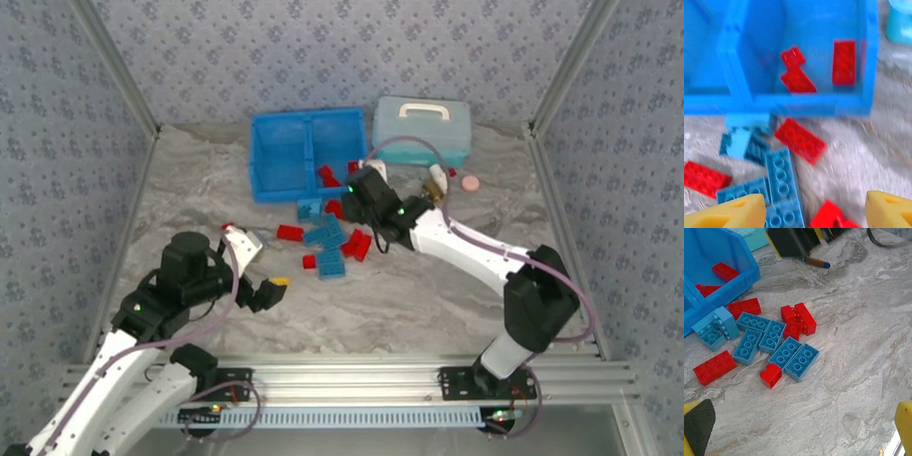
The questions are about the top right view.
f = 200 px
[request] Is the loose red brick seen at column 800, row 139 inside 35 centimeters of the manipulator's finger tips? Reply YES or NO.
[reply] YES
